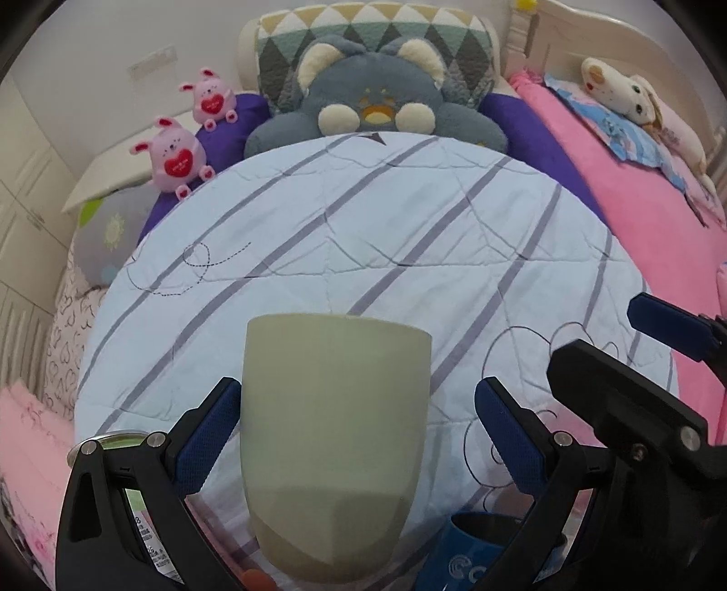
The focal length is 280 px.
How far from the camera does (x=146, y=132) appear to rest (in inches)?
30.67

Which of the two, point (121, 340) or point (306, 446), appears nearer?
point (306, 446)

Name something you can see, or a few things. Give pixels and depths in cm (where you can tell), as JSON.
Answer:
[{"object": "pale green cup", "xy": [334, 437], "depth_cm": 7.6}, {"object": "blue cup", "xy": [477, 555]}, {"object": "pink bed", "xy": [659, 218]}, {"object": "grey bear cushion", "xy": [373, 100], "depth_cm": 51.7}, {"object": "round quilted table", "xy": [386, 237], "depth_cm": 18.1}]

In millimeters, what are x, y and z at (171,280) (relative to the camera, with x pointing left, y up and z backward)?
(139, 14, -177)

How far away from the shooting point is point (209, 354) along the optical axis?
0.503 feet

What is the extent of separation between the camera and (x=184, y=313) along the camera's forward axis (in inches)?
6.50

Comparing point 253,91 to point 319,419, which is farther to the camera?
point 253,91

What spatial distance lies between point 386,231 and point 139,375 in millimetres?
201

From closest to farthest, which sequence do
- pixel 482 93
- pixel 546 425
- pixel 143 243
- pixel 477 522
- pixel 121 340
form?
1. pixel 477 522
2. pixel 546 425
3. pixel 121 340
4. pixel 143 243
5. pixel 482 93

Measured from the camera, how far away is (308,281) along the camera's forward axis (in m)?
0.17

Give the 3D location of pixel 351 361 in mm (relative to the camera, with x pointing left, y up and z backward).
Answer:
(2, -18, -80)

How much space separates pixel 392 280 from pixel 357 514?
0.421 feet

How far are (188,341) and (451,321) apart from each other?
0.541 feet

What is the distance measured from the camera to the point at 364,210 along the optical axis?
0.627 ft

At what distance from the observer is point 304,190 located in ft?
0.67

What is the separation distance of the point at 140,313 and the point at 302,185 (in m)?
0.16

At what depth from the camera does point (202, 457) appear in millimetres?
70

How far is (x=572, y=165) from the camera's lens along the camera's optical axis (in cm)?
42.1
